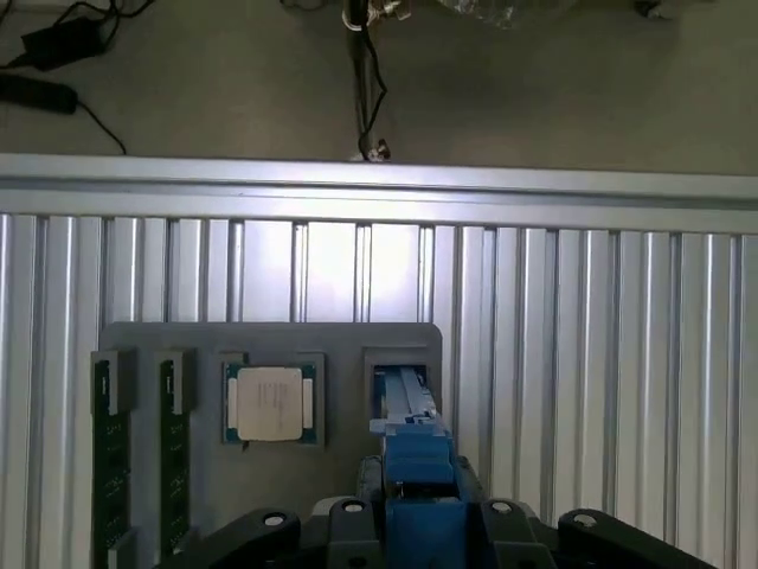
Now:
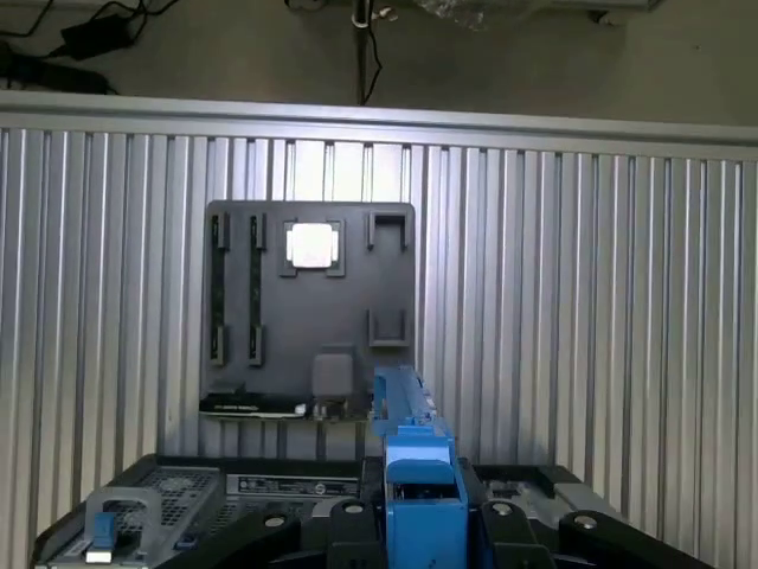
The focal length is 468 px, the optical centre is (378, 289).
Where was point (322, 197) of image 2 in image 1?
[290, 312]
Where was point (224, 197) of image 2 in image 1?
[130, 313]
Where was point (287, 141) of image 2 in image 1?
[231, 222]
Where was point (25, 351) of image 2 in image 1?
out of view
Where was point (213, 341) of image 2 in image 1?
out of view
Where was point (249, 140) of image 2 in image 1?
[170, 220]
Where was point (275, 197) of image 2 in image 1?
[212, 312]
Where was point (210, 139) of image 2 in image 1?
[106, 219]
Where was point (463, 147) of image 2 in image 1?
[521, 226]
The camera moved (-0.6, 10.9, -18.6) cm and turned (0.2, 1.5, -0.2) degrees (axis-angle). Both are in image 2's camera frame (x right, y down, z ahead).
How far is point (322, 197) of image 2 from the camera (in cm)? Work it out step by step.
Match in image 1: (290, 312)
Lens distortion: small
Corrected for the turn = (290, 312) rotated by (-0.2, -1.5, 0.2) degrees = (277, 313)
Disparity in y = 313 − 197 = 116 px
Pixels from centre = 313 − 289 = 24 px
Depth = (focal length × move down − pixels from centre × move ahead) / disparity = (468 × 10.9 − 24 × (-18.6)) / 116 = (5101.2 − (-446.4)) / 116 = 5547.6 / 116 = 47.8 cm
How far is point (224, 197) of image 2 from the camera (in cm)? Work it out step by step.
Match in image 1: (130, 313)
Lens distortion: small
Corrected for the turn = (130, 313) rotated by (-0.2, -1.5, 0.2) degrees = (114, 314)
Disparity in y = 314 − 197 = 117 px
Pixels from centre = 314 − 289 = 25 px
Depth = (focal length × move down − pixels from centre × move ahead) / disparity = (468 × 10.9 − 25 × (-18.6)) / 117 = (5101.2 − (-465)) / 117 = 5566.2 / 117 = 47.6 cm
